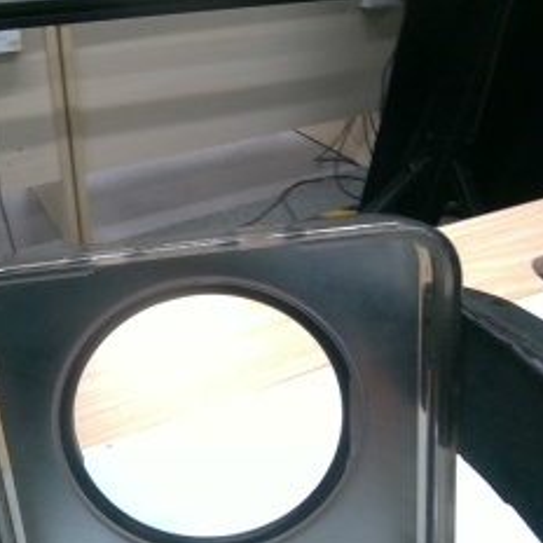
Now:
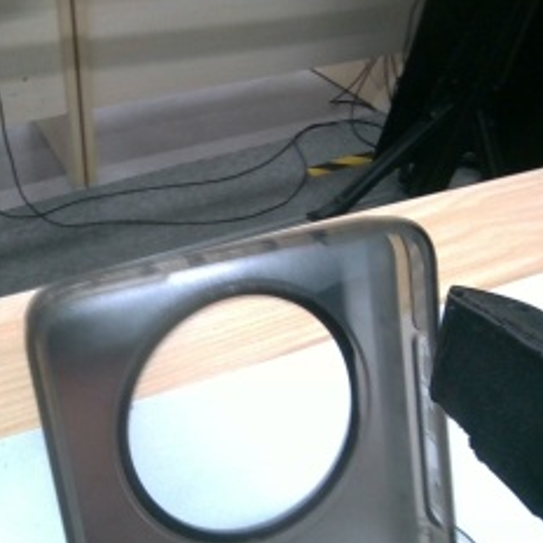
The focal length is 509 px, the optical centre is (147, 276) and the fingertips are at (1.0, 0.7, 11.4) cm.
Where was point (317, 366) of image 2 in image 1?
[309, 391]
